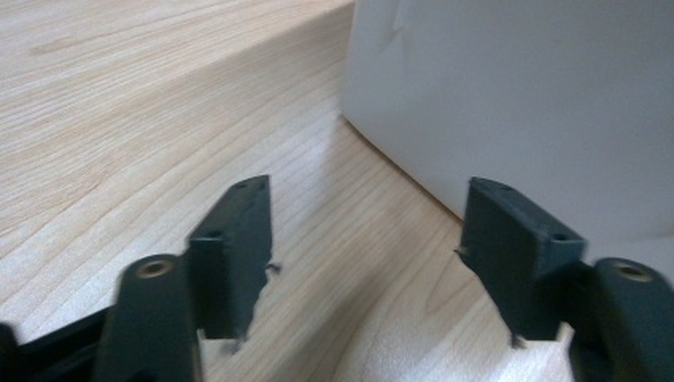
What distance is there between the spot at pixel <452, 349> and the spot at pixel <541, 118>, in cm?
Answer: About 9.0 centimetres, straight-line.
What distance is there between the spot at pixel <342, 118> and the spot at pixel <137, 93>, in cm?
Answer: About 10.6 centimetres, straight-line.
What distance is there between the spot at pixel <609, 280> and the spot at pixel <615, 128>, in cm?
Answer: About 5.4 centimetres, straight-line.
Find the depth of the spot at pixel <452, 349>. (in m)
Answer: 0.133 metres from the camera.
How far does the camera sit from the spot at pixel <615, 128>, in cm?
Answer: I'd say 9.4 centimetres.
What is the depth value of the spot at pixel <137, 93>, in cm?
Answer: 17.5 centimetres from the camera.
